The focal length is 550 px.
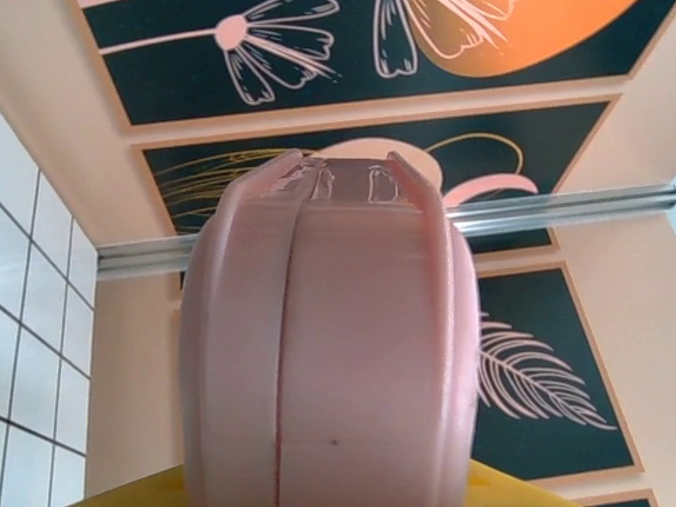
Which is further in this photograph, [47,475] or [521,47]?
[521,47]

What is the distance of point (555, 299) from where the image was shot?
2.872ft

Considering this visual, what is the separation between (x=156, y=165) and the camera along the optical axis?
2.315ft

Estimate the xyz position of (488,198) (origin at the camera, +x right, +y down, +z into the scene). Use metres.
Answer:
(0.241, -0.088, 0.904)

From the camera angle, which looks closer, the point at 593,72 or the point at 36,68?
the point at 36,68

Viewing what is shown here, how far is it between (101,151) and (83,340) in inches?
9.71

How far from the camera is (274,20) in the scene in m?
0.553

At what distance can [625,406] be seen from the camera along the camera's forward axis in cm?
79.9

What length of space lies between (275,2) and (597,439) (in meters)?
0.701

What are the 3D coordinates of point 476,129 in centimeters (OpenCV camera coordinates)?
(18.3, -16.5, 75.0)

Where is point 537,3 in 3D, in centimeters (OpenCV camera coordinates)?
(20.4, -25.7, 58.9)

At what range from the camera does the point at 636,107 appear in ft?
2.502

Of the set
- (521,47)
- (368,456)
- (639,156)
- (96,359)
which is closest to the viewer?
(368,456)

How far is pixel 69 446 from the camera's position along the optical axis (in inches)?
23.83

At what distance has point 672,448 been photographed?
0.775 m

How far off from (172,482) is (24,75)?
596mm

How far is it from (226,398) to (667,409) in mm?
917

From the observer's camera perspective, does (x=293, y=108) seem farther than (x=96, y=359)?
No

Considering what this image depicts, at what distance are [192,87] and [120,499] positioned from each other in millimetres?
597

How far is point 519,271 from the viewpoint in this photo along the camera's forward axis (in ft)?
2.937

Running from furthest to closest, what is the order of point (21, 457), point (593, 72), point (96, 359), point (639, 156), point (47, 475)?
point (639, 156) > point (96, 359) > point (593, 72) > point (47, 475) > point (21, 457)

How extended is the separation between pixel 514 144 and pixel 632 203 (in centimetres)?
29.3

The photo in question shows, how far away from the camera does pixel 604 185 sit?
3.041ft
